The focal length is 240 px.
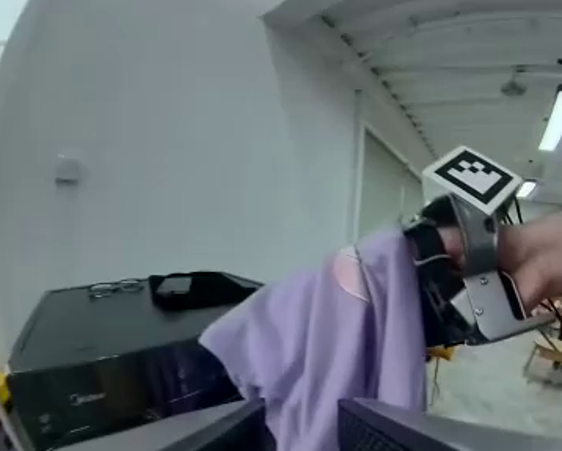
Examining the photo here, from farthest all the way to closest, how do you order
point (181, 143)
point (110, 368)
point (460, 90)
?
point (460, 90)
point (181, 143)
point (110, 368)

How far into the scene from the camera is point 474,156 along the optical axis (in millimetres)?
176

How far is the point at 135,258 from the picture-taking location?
90.6 centimetres

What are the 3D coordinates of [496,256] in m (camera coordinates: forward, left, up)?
(0.129, -0.151, -0.014)

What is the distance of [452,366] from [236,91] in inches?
114.72

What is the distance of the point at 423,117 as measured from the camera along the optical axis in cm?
264.7

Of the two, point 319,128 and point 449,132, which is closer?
point 319,128

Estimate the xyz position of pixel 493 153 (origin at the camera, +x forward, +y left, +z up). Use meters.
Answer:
(2.843, -3.106, 1.278)

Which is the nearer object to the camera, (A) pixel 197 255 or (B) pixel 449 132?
(A) pixel 197 255

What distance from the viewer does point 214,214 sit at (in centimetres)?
117.0

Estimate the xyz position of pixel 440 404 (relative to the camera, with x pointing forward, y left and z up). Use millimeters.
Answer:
(1282, -1281, -1363)

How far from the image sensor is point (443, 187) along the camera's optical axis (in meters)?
0.165

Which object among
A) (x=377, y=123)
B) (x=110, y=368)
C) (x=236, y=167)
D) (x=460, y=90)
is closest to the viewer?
(x=110, y=368)

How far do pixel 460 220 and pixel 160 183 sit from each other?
107.5 cm

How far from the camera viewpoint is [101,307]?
427mm

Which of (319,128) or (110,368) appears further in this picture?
(319,128)

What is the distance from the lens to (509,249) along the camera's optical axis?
0.438 ft

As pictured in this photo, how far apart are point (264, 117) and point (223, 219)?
25.46 inches

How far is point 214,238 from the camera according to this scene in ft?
3.829

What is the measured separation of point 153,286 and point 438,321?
647 millimetres

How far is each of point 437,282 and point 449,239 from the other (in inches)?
1.33

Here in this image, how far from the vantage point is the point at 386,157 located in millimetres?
2952

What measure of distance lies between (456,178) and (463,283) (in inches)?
3.29
